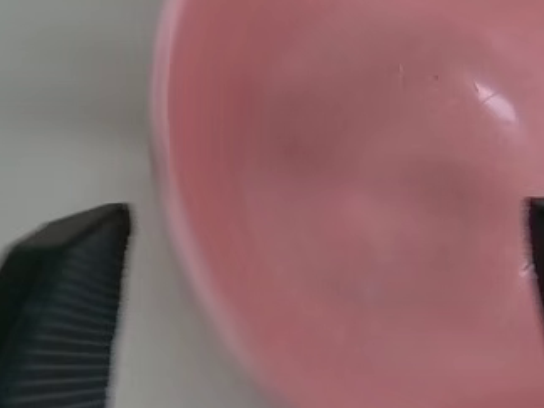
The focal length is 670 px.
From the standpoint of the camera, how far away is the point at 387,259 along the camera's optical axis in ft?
0.525

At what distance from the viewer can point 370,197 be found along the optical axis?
16.1 cm

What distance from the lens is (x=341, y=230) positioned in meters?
0.157

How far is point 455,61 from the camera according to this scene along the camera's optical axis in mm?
170

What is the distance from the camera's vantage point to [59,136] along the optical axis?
0.449 ft

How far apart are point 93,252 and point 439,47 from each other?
11.5 centimetres

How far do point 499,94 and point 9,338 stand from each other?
144 mm

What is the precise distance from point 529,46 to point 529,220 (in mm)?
84

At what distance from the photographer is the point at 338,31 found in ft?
0.514

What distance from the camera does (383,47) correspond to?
0.163m

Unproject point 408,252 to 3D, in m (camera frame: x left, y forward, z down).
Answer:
(-0.033, 0.163, 0.012)

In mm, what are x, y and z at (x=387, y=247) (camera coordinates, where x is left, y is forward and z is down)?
(-28, 161, 10)

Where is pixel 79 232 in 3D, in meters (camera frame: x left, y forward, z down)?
(0.024, 0.085, 0.004)

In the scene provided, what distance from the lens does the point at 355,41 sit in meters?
0.160

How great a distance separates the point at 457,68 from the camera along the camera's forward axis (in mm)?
170
